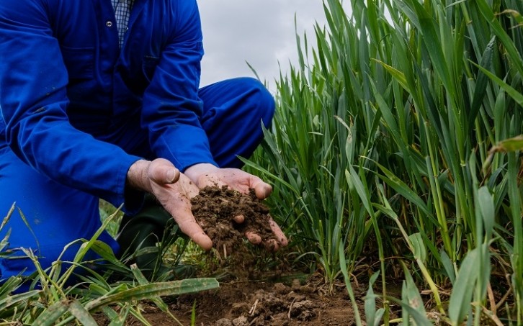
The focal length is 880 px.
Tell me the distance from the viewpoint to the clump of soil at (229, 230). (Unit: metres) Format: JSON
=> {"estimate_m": 1.24}
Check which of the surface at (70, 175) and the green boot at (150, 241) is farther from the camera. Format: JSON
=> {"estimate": "green boot at (150, 241)"}
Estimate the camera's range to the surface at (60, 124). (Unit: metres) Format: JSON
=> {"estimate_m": 1.41}
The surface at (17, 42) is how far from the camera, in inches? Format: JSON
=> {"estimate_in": 57}
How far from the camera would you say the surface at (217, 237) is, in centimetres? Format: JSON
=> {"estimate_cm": 123}
